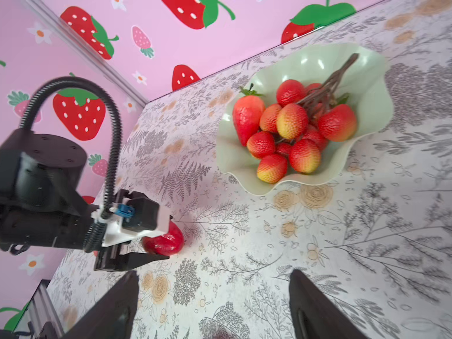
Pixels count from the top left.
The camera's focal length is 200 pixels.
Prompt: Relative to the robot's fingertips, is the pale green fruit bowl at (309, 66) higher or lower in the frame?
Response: higher

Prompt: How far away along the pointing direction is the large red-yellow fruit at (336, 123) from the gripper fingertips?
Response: roughly 16.0 cm

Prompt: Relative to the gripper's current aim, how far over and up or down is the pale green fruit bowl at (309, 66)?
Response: right: 15.3 cm and up: 8.5 cm

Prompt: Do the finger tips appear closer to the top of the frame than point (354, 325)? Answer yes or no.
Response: yes

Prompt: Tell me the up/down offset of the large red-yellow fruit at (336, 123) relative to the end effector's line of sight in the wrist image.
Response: up: 3.1 cm

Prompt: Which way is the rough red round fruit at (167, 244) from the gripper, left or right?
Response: left

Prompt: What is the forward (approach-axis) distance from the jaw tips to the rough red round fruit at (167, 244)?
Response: roughly 15.7 cm

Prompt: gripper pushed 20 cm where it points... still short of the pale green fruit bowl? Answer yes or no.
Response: yes

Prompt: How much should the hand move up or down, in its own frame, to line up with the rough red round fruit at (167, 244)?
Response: down: 14.1 cm

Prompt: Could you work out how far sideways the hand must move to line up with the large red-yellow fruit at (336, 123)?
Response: right: 14.3 cm

